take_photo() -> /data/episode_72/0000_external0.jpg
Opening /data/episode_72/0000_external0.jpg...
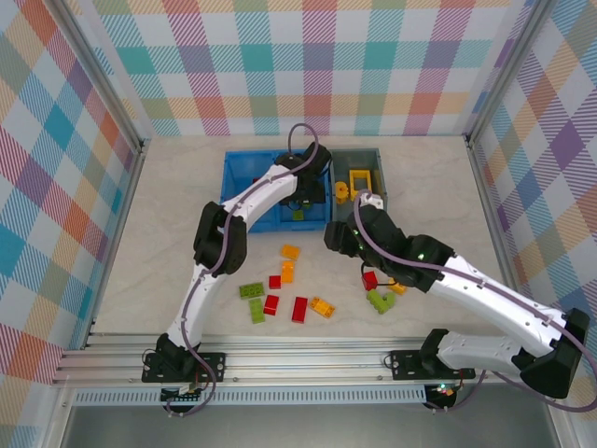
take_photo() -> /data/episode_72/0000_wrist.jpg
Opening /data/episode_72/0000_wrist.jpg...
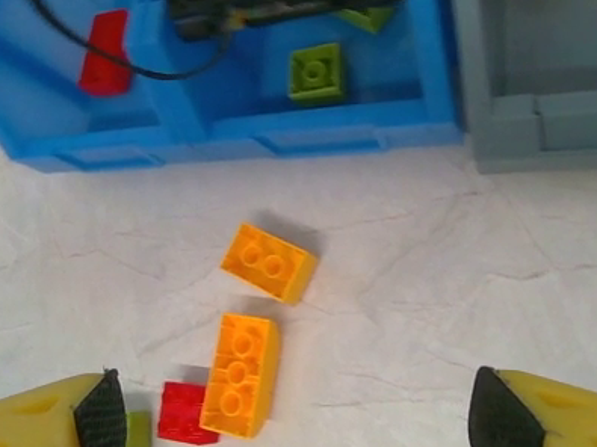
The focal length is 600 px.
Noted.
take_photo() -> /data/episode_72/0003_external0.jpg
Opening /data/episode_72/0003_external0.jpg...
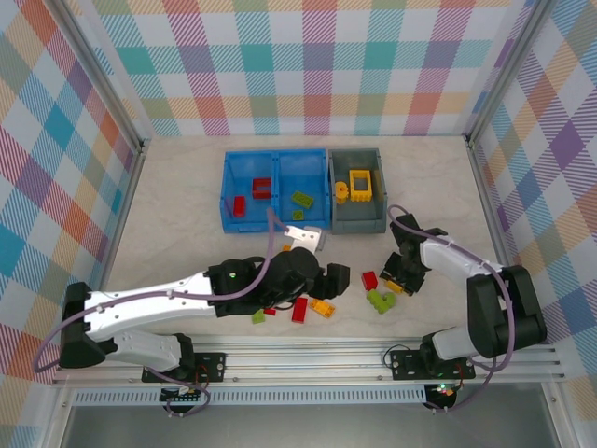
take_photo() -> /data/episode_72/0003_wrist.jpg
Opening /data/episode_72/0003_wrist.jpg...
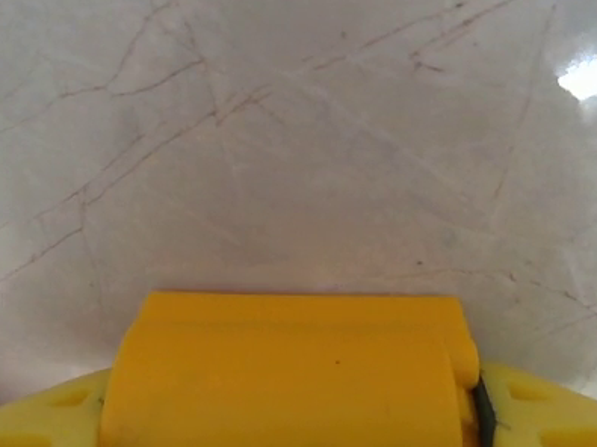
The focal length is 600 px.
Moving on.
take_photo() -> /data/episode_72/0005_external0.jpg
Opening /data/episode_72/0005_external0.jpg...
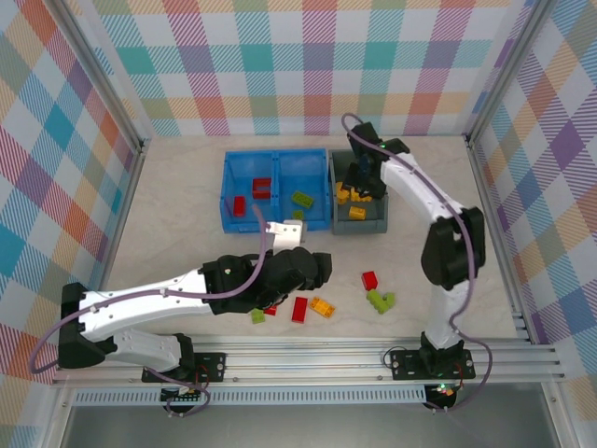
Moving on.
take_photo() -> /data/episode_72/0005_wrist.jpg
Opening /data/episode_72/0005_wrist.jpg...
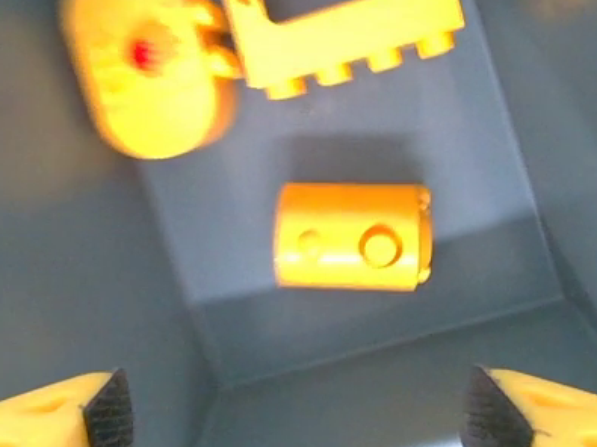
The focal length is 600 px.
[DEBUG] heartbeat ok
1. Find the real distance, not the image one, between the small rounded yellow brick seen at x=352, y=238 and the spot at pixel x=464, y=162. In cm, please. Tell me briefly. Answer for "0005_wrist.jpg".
Around 5.1 centimetres.
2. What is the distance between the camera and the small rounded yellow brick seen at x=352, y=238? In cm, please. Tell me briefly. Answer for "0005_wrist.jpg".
18.2 centimetres from the camera.
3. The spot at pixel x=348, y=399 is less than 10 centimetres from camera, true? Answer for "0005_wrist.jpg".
no
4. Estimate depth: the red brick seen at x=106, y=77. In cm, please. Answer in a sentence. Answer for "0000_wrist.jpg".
I'd estimate 43.6 centimetres.
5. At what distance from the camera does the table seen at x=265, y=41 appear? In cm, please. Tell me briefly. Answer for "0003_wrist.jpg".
About 7.1 centimetres from the camera.
